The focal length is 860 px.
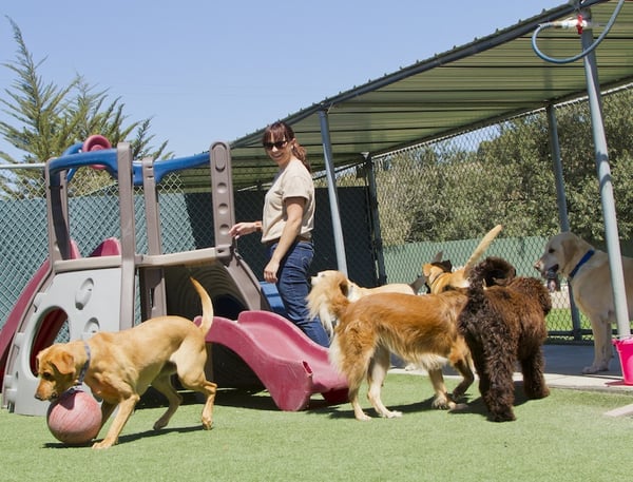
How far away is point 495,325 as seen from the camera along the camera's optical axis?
575 centimetres

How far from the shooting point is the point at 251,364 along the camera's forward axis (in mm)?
6980

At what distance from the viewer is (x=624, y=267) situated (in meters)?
7.71

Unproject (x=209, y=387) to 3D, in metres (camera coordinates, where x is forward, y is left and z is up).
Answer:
(6.27, 0.78, -1.07)

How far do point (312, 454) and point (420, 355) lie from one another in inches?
59.2

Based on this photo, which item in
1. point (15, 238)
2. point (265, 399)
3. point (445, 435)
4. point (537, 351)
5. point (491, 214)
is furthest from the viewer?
point (491, 214)

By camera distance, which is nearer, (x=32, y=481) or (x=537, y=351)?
(x=32, y=481)

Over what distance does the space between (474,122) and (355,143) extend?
182 centimetres

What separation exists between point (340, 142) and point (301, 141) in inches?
24.4

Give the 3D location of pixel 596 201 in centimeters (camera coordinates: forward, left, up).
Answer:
(2292, -747, 104)

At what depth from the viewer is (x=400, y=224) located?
52.9 feet

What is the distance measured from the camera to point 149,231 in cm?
800

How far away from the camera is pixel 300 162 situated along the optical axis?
7062 mm

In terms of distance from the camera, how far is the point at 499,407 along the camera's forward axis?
18.3ft

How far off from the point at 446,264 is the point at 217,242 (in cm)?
283

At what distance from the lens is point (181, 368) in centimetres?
611

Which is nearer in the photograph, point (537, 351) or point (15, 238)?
point (537, 351)

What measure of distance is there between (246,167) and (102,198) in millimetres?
2522

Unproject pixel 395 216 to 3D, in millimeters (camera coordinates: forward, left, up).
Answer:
(15773, -1443, 446)

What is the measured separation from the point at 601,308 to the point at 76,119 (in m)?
25.2

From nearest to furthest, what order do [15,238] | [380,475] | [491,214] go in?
[380,475]
[15,238]
[491,214]

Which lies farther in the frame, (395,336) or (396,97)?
(396,97)

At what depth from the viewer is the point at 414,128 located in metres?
11.6
